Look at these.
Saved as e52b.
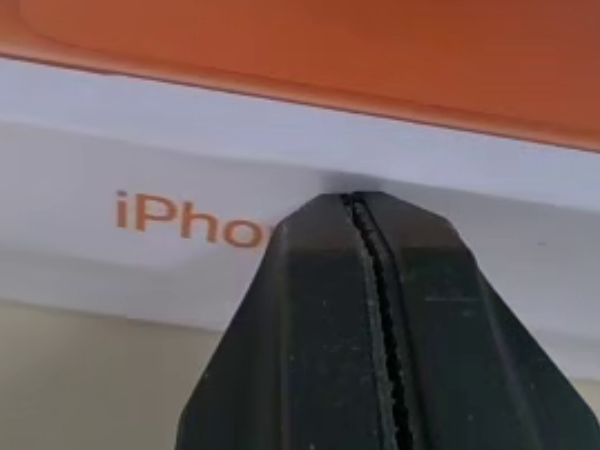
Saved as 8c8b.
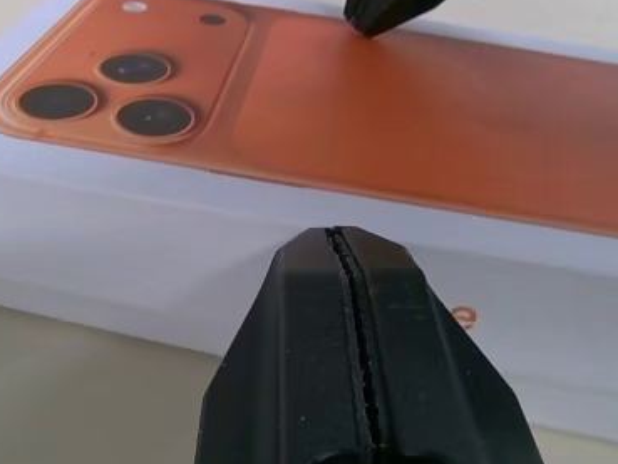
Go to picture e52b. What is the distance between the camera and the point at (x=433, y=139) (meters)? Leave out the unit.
0.099
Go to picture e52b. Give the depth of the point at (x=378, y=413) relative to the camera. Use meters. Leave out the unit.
0.063
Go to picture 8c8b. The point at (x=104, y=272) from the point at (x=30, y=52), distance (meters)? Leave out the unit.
0.052
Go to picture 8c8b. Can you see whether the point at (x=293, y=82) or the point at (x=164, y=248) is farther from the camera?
point at (x=293, y=82)
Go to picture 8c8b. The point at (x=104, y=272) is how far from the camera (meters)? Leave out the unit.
0.123
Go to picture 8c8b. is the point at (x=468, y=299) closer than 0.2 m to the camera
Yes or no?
Yes.
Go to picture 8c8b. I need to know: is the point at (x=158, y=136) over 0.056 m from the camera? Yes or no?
Yes.
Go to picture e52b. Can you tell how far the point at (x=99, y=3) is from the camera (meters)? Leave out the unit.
0.105
